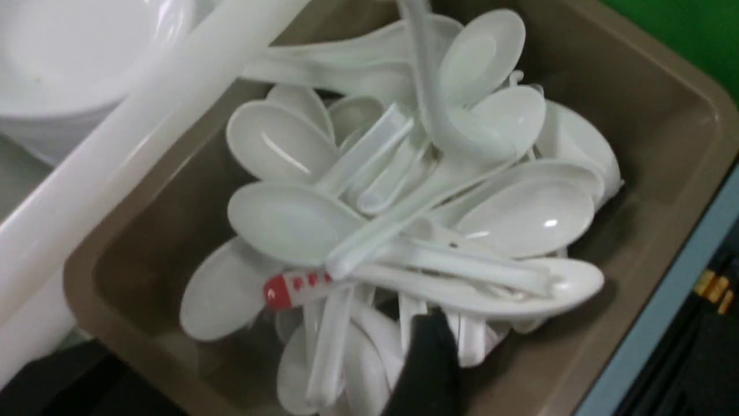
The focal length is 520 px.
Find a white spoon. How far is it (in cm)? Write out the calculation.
Pixel: (483, 54)
Edges: (457, 37), (508, 75)
Size in the image = √((508 - 457)² + (75 - 37)²) = 64 px
True size ≈ 3.5 cm
Depth = focal length × true size / size in the image = 520 × 3.5 / 64 = 28.4 cm
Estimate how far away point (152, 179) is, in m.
0.238
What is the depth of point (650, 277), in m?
0.252
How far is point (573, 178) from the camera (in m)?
0.265
